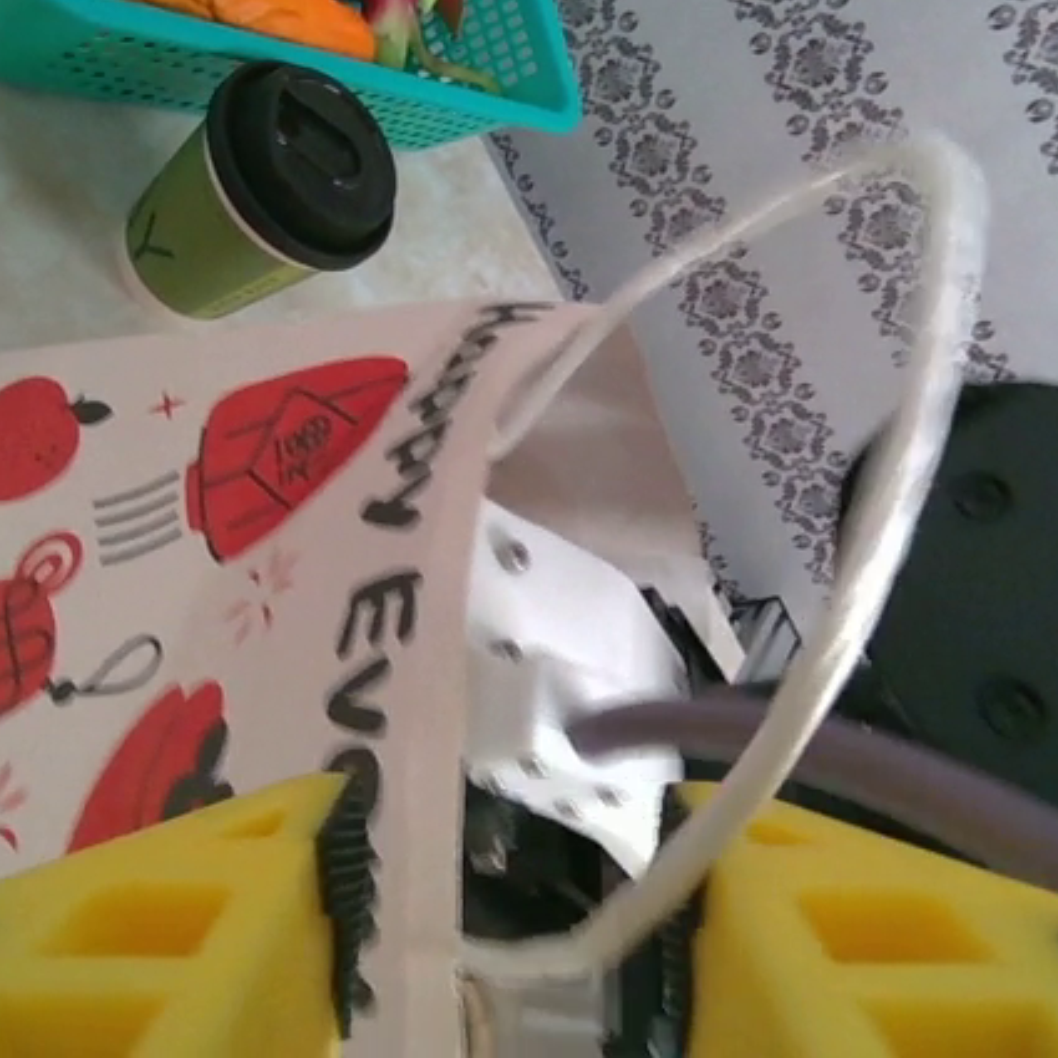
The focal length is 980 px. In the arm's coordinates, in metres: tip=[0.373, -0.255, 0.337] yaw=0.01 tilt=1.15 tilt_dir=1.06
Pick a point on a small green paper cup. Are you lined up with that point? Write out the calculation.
Small green paper cup: pixel (185, 252)
Where the gripper would land if lowered vertically: left of the image
Gap right in the image: about 0.077 m
Gap up in the image: about 0.253 m
Image right, in the arm's axes = (cos(yaw), sin(yaw)) = (cos(0.01), sin(0.01)) = (1.000, 0.010)
Image up, in the arm's axes = (-sin(yaw), cos(yaw)) = (-0.010, 1.000)
Move = gap right * image right + gap up * image up = 0.077 * (1.000, 0.010) + 0.253 * (-0.010, 1.000) = (0.074, 0.254) m
New position = tip + move = (0.373, -0.255) + (0.074, 0.254) = (0.447, -0.001) m
Distance to move = sqrt(0.074^2 + 0.254^2) = 0.265 m
Lined up (within 0.02 m)? 0.265 >= 0.02, so no
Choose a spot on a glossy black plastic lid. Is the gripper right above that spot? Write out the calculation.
Glossy black plastic lid: pixel (307, 163)
Where the gripper would land if lowered vertically: left of the image
Gap right in the image: about 0.087 m
Gap up in the image: about 0.266 m
Image right, in the arm's axes = (cos(yaw), sin(yaw)) = (cos(0.01), sin(0.01)) = (1.000, 0.010)
Image up, in the arm's axes = (-sin(yaw), cos(yaw)) = (-0.010, 1.000)
Move = gap right * image right + gap up * image up = 0.087 * (1.000, 0.010) + 0.266 * (-0.010, 1.000) = (0.084, 0.267) m
New position = tip + move = (0.373, -0.255) + (0.084, 0.267) = (0.457, 0.012) m
Distance to move = sqrt(0.084^2 + 0.267^2) = 0.280 m
Lined up (within 0.02 m)? 0.280 >= 0.02, so no
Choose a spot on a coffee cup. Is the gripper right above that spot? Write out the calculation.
Coffee cup: pixel (257, 192)
Where the gripper would land if lowered vertically: left of the image
Gap right in the image: about 0.073 m
Gap up in the image: about 0.248 m
Image right, in the arm's axes = (cos(yaw), sin(yaw)) = (cos(0.01), sin(0.01)) = (1.000, 0.010)
Image up, in the arm's axes = (-sin(yaw), cos(yaw)) = (-0.010, 1.000)
Move = gap right * image right + gap up * image up = 0.073 * (1.000, 0.010) + 0.248 * (-0.010, 1.000) = (0.071, 0.249) m
New position = tip + move = (0.373, -0.255) + (0.071, 0.249) = (0.444, -0.006) m
Distance to move = sqrt(0.071^2 + 0.249^2) = 0.259 m
Lined up (within 0.02 m)? 0.259 >= 0.02, so no
